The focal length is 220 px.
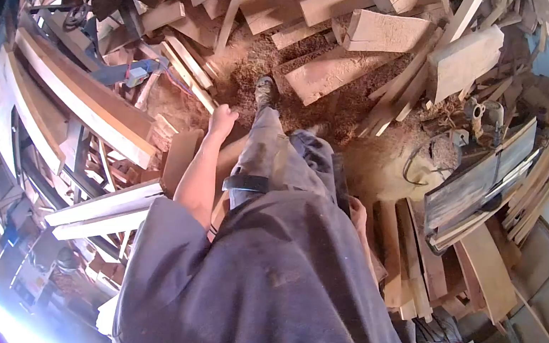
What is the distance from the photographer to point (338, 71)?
3.012 feet

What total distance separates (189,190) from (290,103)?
3.207 feet

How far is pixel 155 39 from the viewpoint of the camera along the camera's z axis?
0.96 metres

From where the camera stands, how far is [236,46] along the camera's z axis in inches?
43.32

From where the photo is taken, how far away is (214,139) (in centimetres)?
50.7

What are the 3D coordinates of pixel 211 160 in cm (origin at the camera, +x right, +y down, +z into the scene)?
(-14.2, -2.3, 48.2)

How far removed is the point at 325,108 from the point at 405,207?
88.4 centimetres

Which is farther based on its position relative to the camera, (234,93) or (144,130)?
(234,93)

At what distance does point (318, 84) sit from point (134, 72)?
81.0cm

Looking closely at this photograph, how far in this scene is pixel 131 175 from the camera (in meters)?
1.53

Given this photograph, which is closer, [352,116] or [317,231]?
[317,231]

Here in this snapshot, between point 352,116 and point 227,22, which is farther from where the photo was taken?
point 352,116

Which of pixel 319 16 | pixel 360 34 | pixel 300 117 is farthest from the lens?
pixel 300 117

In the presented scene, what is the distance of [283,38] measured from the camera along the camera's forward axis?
3.282ft

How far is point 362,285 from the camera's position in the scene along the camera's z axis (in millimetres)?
270

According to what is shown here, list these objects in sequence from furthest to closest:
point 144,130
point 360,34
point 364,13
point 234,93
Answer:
point 234,93
point 360,34
point 364,13
point 144,130

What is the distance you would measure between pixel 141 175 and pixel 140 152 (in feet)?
3.82

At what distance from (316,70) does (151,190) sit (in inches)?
33.37

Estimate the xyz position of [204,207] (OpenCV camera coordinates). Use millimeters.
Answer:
(-131, 69, 395)

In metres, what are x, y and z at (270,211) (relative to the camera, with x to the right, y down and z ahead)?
(-0.008, 0.070, 0.381)

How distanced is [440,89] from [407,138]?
1.497ft

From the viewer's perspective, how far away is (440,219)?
32.63 inches

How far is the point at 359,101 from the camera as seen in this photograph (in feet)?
4.10
